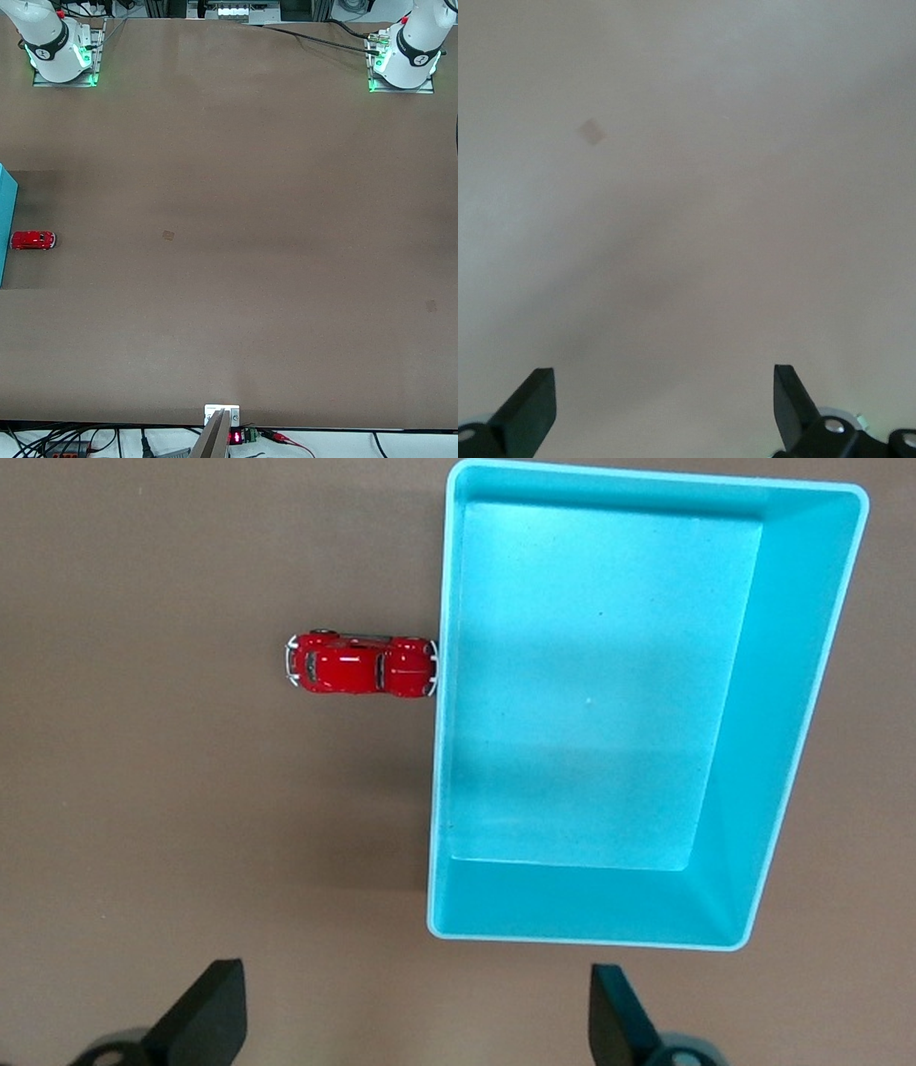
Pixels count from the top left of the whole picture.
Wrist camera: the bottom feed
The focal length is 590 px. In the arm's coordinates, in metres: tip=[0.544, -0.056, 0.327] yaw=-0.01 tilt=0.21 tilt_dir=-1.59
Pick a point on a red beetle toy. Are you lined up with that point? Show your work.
Red beetle toy: pixel (360, 665)
Spot straight below the gripper: (442, 743)
Gap right in the image ≈ -0.060 m
Gap up in the image ≈ 0.041 m
Image right, in the arm's axes = (cos(yaw), sin(yaw)) = (cos(-0.01), sin(-0.01)) = (1.000, -0.010)
Image up, in the arm's axes = (-sin(yaw), cos(yaw)) = (0.010, 1.000)
Move = gap right × image right + gap up × image up = -0.060 × (1.000, -0.010) + 0.041 × (0.010, 1.000) = (-0.060, 0.042) m
New position = tip + move = (0.544, -0.056) + (-0.060, 0.042) = (0.484, -0.014) m
Length of the move = √((-0.060)² + 0.042²) = 0.073 m
Lined up (within 0.02 m)? 0.073 ≥ 0.02, so no
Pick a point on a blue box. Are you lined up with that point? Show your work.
Blue box: pixel (800, 690)
Spot straight below the gripper: (442, 743)
Gap right in the image ≈ 0.234 m
Gap up in the image ≈ 0.031 m
Image right, in the arm's axes = (cos(yaw), sin(yaw)) = (cos(-0.01), sin(-0.01)) = (1.000, -0.010)
Image up, in the arm's axes = (-sin(yaw), cos(yaw)) = (0.010, 1.000)
Move = gap right × image right + gap up × image up = 0.234 × (1.000, -0.010) + 0.031 × (0.010, 1.000) = (0.234, 0.029) m
New position = tip + move = (0.544, -0.056) + (0.234, 0.029) = (0.778, -0.027) m
Length of the move = √(0.234² + 0.029²) = 0.236 m
Lined up (within 0.02 m)? 0.236 ≥ 0.02, so no
